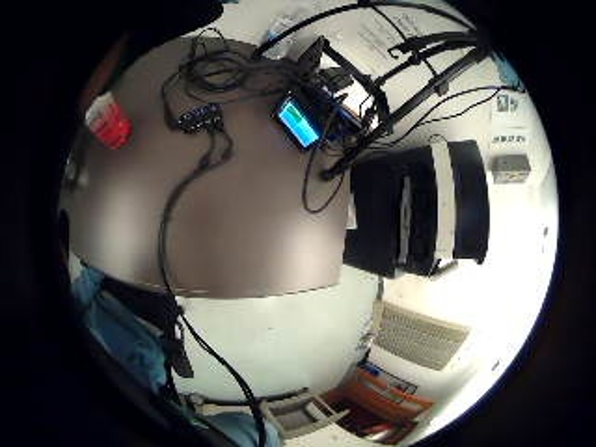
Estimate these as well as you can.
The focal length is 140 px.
1. Work out how far the surface at (244, 211) is from the camera's viewpoint.
287 millimeters
2. What is the depth value of the surface at (427, 205)?
444 millimeters
3. the surface at (192, 239) or the surface at (412, 237) nearer to camera
The surface at (192, 239)
